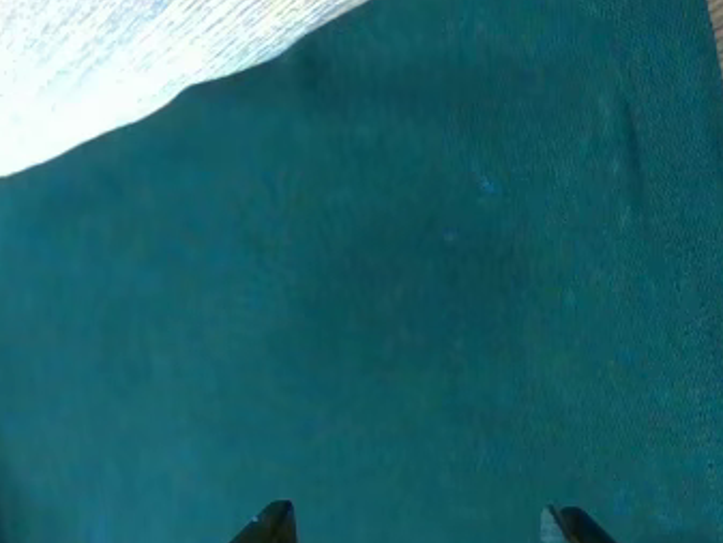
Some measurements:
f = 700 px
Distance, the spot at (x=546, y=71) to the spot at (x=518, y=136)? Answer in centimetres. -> 1.7 centimetres
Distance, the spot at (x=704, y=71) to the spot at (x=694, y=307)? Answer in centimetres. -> 5.3 centimetres
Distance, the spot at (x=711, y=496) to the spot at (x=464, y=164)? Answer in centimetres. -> 10.4 centimetres
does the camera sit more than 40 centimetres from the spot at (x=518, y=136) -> No
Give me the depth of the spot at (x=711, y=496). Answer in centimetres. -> 15.9 centimetres
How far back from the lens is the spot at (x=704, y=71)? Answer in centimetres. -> 14.6 centimetres
